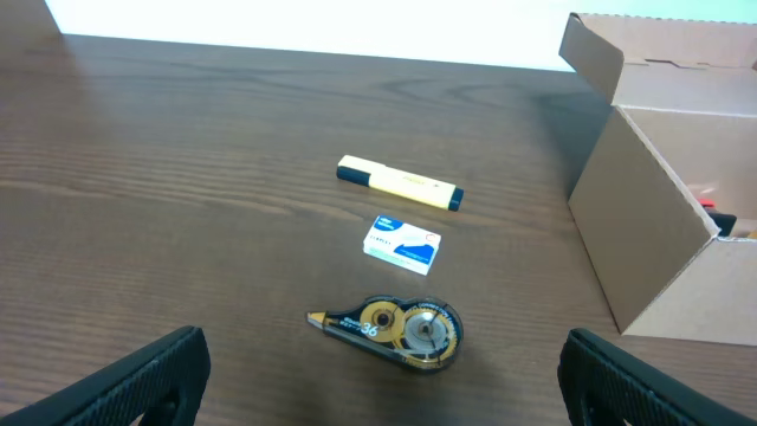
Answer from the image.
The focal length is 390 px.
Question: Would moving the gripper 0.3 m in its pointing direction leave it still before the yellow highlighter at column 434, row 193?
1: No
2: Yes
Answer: 1

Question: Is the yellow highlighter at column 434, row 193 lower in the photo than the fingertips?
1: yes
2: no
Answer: 2

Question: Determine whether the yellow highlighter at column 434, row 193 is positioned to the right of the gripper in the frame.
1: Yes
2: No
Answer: 1

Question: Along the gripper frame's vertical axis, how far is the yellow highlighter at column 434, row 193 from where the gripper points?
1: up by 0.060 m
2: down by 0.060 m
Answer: 2

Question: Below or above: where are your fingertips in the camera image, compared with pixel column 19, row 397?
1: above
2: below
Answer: 1

